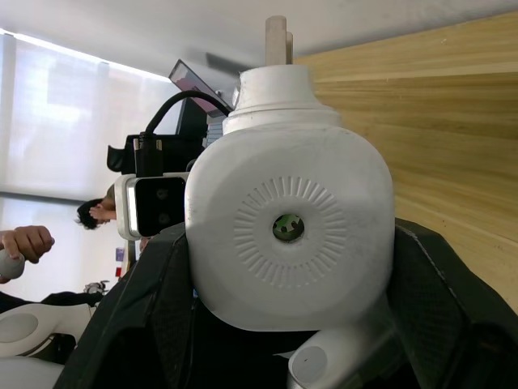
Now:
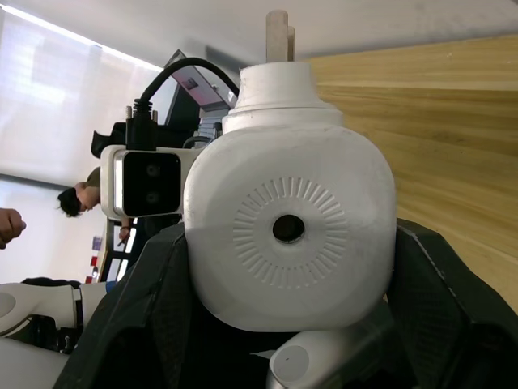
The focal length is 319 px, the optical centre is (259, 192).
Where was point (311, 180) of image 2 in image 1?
moved
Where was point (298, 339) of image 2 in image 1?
[315, 340]
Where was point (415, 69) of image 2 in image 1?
[411, 58]
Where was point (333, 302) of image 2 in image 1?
moved
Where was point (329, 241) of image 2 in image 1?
moved
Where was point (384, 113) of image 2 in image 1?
[383, 105]
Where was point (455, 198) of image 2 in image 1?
[459, 188]
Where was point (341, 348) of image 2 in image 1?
[359, 345]
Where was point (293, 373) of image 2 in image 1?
[311, 373]
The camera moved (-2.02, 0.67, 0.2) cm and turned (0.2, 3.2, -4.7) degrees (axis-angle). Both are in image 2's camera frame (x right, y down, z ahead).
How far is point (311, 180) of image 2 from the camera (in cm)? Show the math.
In image 1: it moved, so can't triangulate
Estimated depth ≈ 8.1 cm
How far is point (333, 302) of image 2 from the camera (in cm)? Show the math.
In image 1: it moved, so can't triangulate
Estimated depth ≈ 8.4 cm
